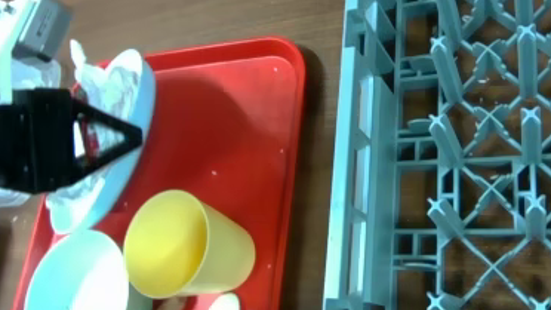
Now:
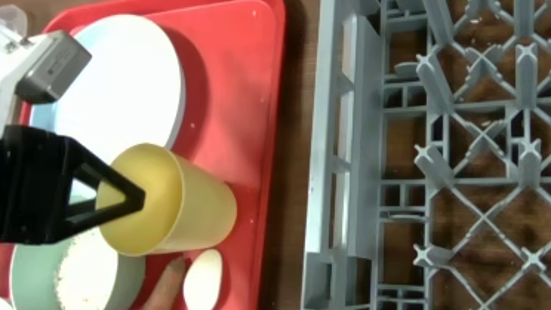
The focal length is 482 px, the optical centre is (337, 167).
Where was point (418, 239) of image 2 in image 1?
[430, 287]
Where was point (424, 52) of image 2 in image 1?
[435, 111]
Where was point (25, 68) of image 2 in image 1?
moved
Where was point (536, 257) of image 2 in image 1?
[544, 306]
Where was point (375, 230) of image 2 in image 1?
[389, 278]
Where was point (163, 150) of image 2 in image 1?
[189, 197]
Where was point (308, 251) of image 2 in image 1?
[327, 296]
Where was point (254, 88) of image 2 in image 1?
[274, 139]
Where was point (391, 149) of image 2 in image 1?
[404, 199]
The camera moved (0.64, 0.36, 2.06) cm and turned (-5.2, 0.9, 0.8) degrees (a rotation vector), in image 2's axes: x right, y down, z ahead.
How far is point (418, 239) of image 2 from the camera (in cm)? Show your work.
Match in image 1: (430, 287)
Lens distortion: small
With the camera's turn undone = (430, 287) rotated by (5.2, -0.9, -0.8) degrees = (422, 240)
Parallax in x = 422 − 418 = 4 px, too small to triangulate
Depth by eye ≈ 33.0 cm
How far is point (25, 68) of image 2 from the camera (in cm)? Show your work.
Match in image 1: it moved, so can't triangulate
Depth by eye ≈ 28.2 cm
